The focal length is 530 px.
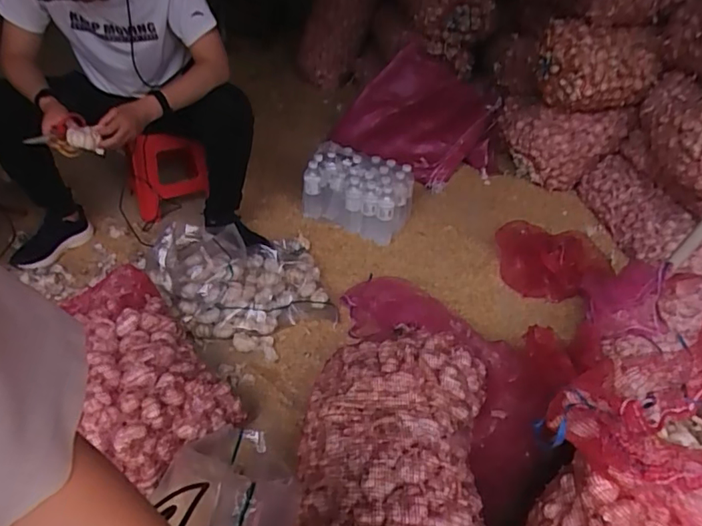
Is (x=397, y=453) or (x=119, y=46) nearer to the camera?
(x=397, y=453)

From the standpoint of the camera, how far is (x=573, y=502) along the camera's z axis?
2.333 ft

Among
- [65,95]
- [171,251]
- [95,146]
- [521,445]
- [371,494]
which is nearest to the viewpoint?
[371,494]

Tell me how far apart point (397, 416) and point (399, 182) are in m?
1.01

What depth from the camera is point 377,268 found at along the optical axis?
1.72 metres

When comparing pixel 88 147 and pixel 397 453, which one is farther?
pixel 88 147

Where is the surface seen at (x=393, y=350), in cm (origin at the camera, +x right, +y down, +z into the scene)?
(8.7, 17.9, 107.8)

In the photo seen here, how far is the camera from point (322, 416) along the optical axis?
99.1cm

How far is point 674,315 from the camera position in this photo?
1.21 m

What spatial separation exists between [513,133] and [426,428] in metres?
1.43

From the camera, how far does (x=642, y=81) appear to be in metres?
1.73

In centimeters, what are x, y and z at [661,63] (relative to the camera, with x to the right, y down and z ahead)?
(98.5, -63.2, 167.9)

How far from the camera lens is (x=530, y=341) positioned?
3.994ft

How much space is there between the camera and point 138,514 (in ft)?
1.16

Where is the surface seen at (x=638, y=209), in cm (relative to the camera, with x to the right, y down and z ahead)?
(92.2, -17.2, 170.0)

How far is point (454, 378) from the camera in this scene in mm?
1024

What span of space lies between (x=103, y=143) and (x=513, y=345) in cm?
116.1

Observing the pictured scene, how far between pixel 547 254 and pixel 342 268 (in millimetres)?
647

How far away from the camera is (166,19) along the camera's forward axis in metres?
1.68

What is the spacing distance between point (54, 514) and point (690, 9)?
2068mm

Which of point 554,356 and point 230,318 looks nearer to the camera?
point 554,356

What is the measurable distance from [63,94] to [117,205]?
1.553 feet

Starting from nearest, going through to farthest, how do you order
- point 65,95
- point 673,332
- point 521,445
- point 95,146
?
point 521,445 < point 673,332 < point 95,146 < point 65,95
